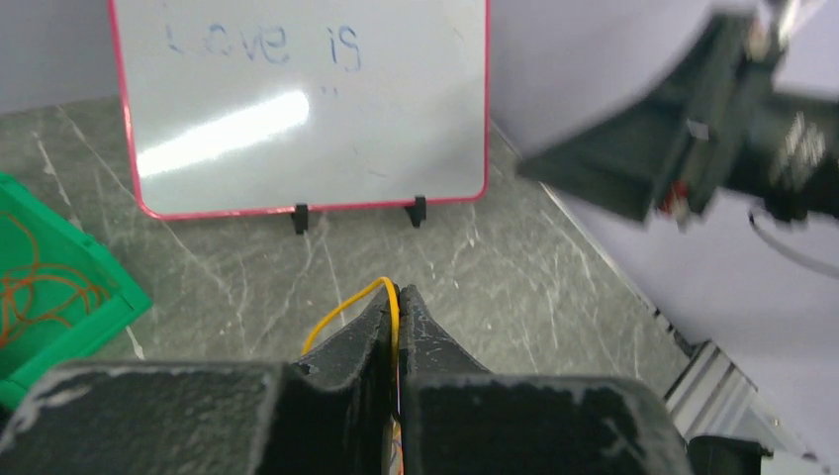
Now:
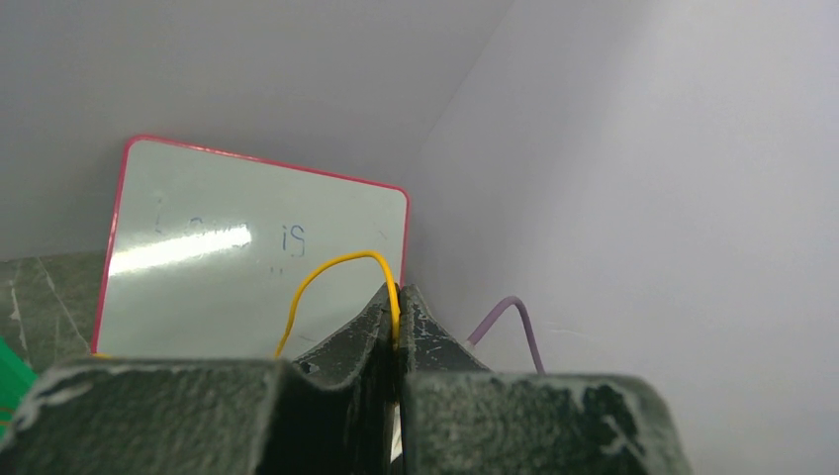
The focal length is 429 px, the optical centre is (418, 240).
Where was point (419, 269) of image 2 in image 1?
[500, 93]
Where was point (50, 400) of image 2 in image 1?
on the gripper
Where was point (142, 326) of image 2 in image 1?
[185, 170]
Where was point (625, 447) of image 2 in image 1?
on the gripper
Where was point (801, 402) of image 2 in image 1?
out of view
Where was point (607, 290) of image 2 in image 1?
[786, 71]
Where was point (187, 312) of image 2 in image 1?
[232, 150]
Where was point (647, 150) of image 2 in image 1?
out of view
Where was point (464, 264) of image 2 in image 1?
[561, 75]
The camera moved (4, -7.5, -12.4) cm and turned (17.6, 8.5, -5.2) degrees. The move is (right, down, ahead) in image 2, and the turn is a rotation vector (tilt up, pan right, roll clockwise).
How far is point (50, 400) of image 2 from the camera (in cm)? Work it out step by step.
Same point in image 1: it moves with the camera, so can't triangulate
Estimated depth ≈ 3.2 cm
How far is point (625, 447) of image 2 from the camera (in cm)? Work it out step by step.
Same point in image 1: it moves with the camera, so can't triangulate
Estimated depth ≈ 3.0 cm
